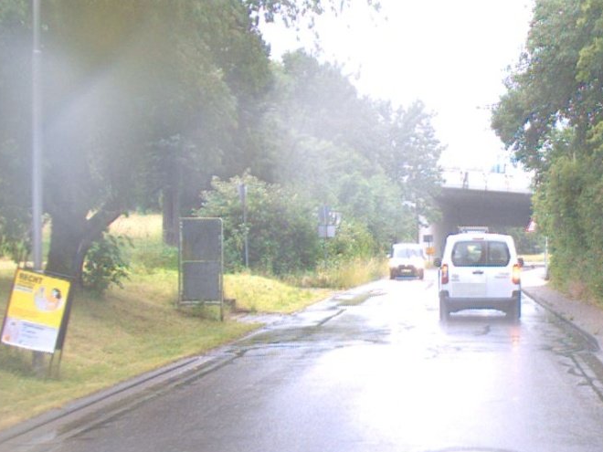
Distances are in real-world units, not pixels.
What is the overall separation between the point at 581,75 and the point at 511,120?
27.1 ft

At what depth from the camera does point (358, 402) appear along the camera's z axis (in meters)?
14.5

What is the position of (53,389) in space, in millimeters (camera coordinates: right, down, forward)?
(-2695, 1715, 16712)

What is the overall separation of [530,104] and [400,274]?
40839 millimetres

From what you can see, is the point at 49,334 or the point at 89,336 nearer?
the point at 49,334

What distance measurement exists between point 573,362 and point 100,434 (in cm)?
854

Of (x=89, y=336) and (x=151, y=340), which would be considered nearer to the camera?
(x=89, y=336)

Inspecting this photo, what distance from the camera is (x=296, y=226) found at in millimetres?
57330

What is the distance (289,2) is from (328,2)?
103 cm

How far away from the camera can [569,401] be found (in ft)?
47.1

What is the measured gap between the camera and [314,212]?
214ft

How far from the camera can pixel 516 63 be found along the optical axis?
42.2m

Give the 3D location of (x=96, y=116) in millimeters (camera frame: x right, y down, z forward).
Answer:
(-4037, -2089, 30311)

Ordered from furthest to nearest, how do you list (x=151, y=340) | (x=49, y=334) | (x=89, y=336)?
(x=151, y=340) > (x=89, y=336) > (x=49, y=334)

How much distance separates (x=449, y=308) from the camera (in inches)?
1232

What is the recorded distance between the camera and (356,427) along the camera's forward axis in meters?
12.4

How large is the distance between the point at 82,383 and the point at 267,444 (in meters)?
6.42

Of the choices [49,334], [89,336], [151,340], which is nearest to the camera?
[49,334]

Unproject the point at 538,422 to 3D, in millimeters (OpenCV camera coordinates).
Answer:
(2060, 1634, 12730)

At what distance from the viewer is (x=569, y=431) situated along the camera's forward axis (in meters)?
12.3

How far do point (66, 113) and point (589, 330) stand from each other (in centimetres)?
1010

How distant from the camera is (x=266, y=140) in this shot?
235 feet
